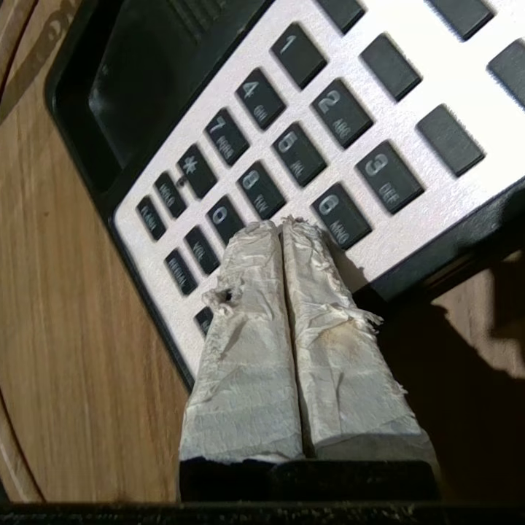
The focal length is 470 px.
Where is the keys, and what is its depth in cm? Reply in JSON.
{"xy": [294, 152], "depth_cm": 13.2}
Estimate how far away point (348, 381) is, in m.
0.079
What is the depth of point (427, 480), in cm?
6.5
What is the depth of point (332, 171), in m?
0.126
